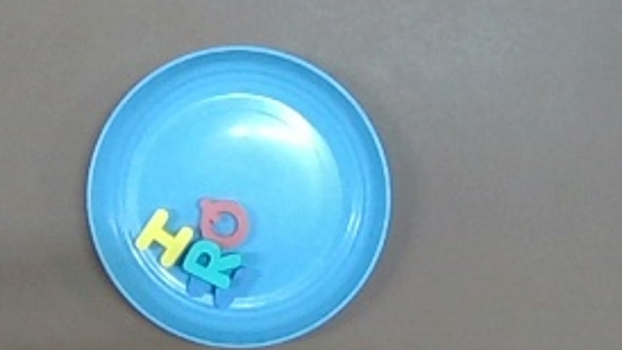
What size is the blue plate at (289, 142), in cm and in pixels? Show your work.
Physical span ≈ 19.9 cm
Opposite edges: (87, 197), (391, 197)
Span in the image = 391 − 87 = 304 px
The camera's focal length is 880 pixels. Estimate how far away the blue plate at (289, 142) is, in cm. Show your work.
Depth = focal length × physical span / span in the image = 880 × 19.9 / 304 = 57.6 cm
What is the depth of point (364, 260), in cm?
57.9
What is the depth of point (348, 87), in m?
0.592
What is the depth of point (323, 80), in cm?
57.0
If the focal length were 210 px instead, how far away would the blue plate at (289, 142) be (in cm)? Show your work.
Depth = focal length × physical span / span in the image = 210 × 19.9 / 304 = 13.7 cm
